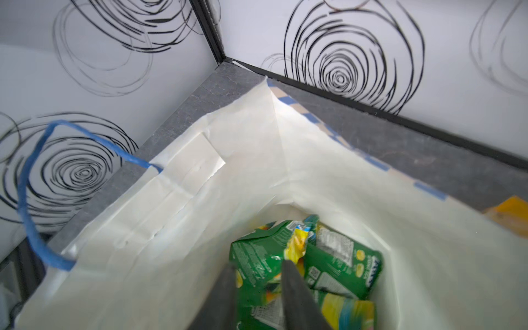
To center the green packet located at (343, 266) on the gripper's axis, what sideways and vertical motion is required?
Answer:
right: 12.5 centimetres / down: 15.5 centimetres
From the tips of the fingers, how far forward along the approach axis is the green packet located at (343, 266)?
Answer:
11.2 centimetres
